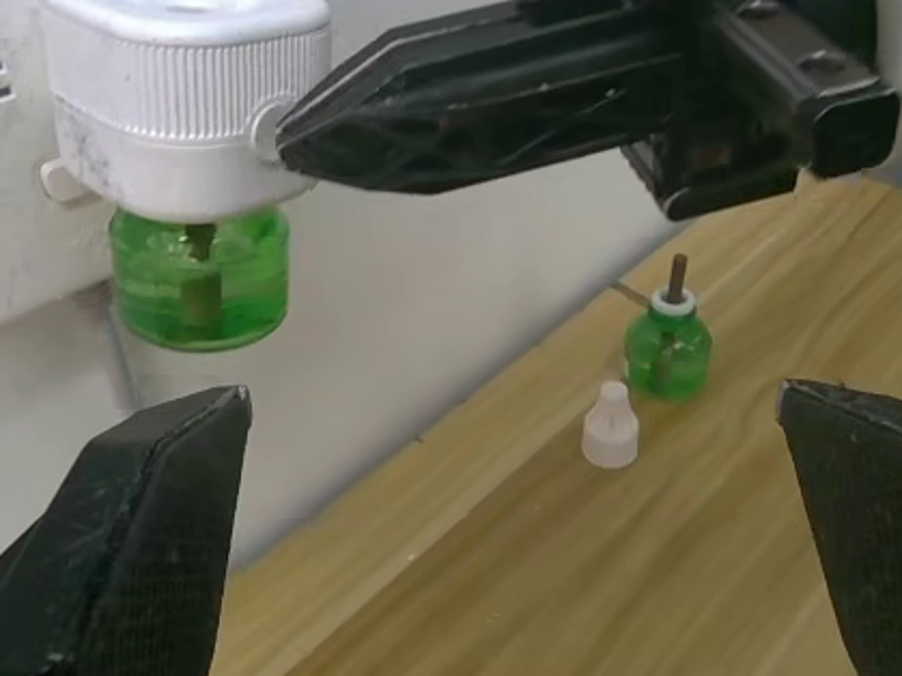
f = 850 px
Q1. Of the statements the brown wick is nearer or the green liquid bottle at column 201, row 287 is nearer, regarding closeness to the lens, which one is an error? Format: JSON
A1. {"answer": "the brown wick is nearer"}

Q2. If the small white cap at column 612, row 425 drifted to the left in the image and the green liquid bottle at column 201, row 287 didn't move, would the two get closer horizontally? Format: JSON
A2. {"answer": "yes"}

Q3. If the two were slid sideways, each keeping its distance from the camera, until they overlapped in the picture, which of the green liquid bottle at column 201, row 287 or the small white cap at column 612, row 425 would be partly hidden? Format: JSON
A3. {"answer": "the small white cap"}

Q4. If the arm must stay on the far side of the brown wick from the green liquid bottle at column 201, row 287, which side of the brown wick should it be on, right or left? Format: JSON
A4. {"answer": "right"}

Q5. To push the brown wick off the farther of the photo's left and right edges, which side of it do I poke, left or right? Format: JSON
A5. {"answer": "right"}

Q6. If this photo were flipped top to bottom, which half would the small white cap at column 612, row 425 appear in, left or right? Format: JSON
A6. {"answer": "right"}

